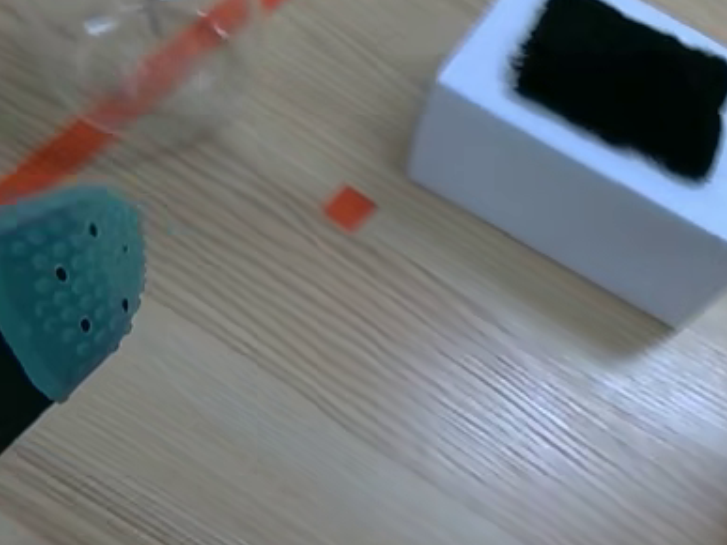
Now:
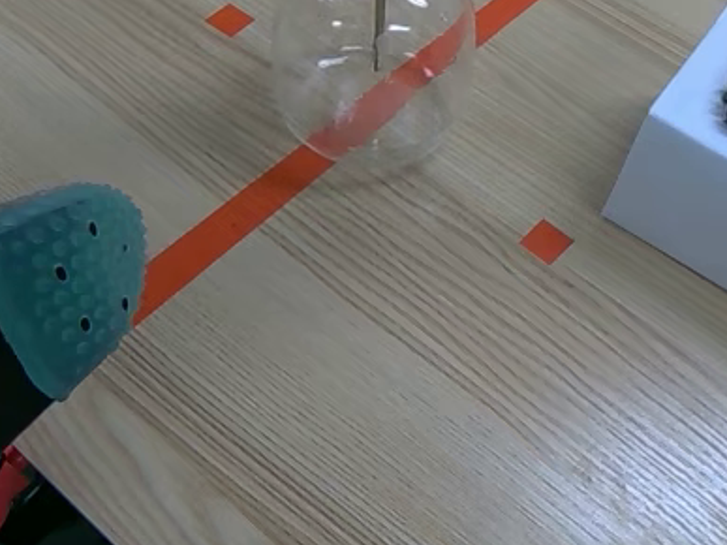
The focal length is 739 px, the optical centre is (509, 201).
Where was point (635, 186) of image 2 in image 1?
[434, 152]
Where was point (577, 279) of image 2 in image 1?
[380, 245]
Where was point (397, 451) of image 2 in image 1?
[191, 437]
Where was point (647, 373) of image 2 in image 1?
[450, 335]
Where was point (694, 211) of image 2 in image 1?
[491, 175]
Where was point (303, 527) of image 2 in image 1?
[90, 524]
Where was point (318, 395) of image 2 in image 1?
[104, 387]
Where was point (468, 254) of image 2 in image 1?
[267, 227]
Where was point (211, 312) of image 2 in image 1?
out of view
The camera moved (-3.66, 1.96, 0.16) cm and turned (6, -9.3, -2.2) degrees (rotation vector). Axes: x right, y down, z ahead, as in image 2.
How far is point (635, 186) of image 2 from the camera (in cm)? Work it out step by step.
In image 1: (434, 152)
Lens distortion: small
With the camera's turn undone = (434, 152) rotated by (-6, 9.3, 2.2) degrees = (555, 229)
Shift in x = 555 - 635 = -80 px
Pixels from centre = 555 - 509 = 46 px
Depth = (focal length * move right - pixels from centre * move ahead) / shift = (739 * (-3.66) - 46 * 0.16) / (-80) = (-2704.74 - 7.36) / (-80) = -2712.1 / (-80) = 33.9 cm
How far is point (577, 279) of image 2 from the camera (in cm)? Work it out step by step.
In image 1: (380, 245)
Lens distortion: small
With the camera's turn undone = (380, 245) rotated by (-6, 9.3, 2.2) degrees = (497, 320)
Shift in x = 497 - 577 = -80 px
Pixels from centre = 497 - 509 = -12 px
Depth = (focal length * move right - pixels from centre * move ahead) / shift = (739 * (-3.66) - (-12) * 0.16) / (-80) = (-2704.74 - (-1.92)) / (-80) = -2702.82 / (-80) = 33.8 cm
